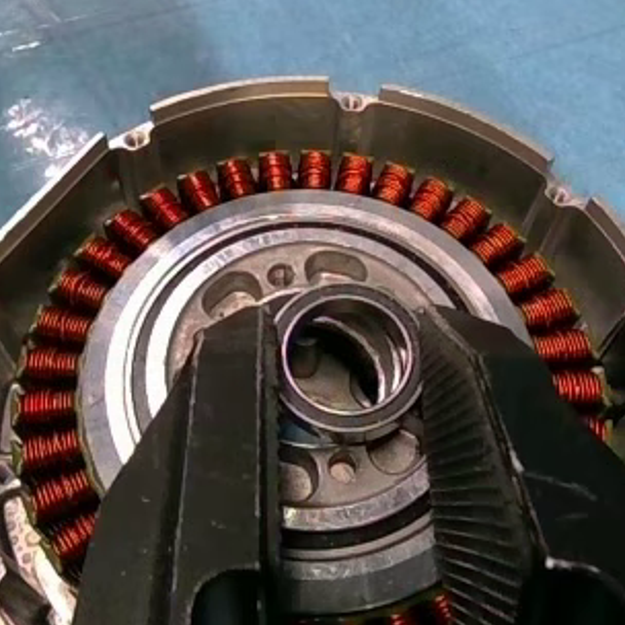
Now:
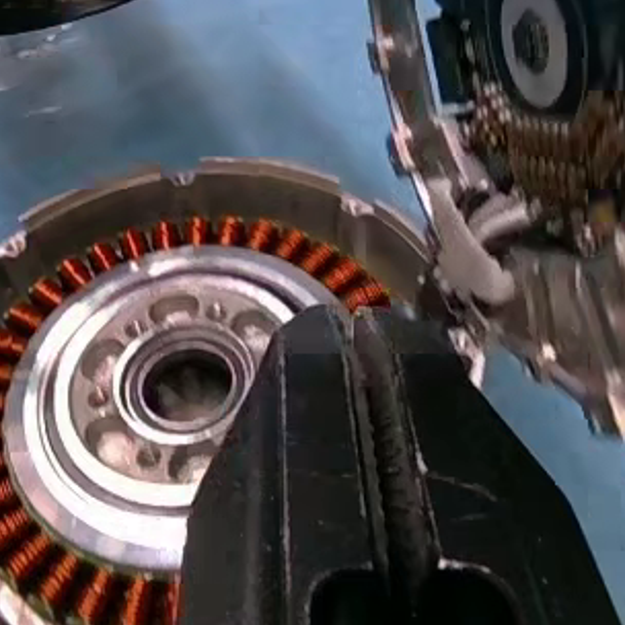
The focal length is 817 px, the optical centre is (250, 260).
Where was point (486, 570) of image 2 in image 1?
on the gripper
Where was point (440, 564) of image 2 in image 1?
on the gripper
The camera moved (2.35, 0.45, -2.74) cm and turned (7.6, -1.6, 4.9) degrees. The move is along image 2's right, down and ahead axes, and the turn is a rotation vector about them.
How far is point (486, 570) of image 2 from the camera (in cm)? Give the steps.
Match in image 1: it moves with the camera, so can't triangulate
Depth by eye ~ 5.9 cm
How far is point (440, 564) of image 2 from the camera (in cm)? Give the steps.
Match in image 1: it moves with the camera, so can't triangulate
Depth by eye ~ 5.9 cm
